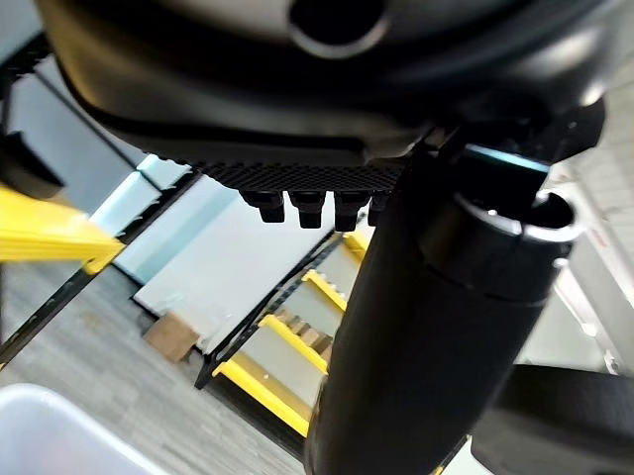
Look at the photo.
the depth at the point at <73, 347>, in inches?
44.0 inches
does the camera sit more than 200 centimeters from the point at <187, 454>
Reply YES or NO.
NO
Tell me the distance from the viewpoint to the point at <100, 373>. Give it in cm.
111.5 centimeters
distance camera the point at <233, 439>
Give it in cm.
139.6 centimeters
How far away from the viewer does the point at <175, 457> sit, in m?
1.059 meters
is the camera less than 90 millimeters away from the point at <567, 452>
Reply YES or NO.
NO
